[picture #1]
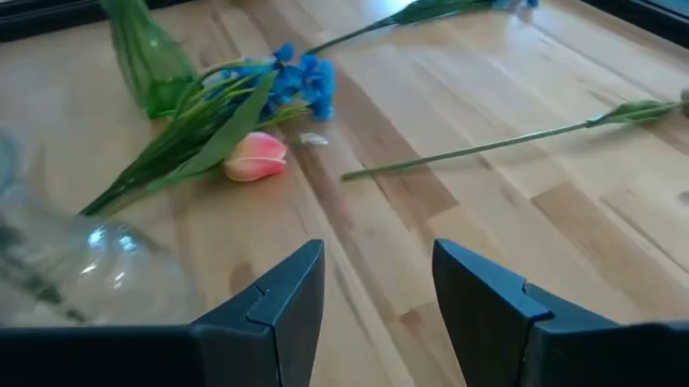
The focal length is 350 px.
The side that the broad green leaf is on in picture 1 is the left.
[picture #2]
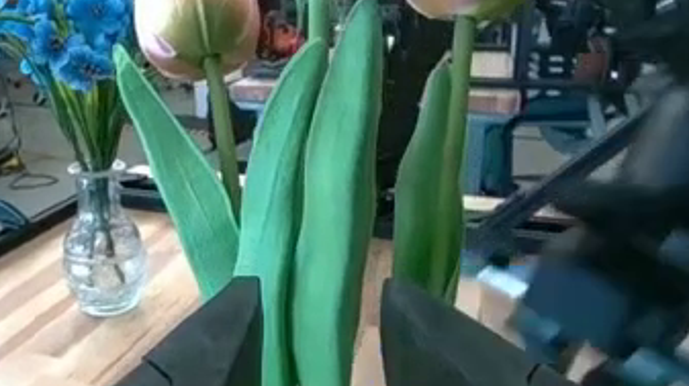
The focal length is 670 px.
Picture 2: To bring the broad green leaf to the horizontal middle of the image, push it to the right.
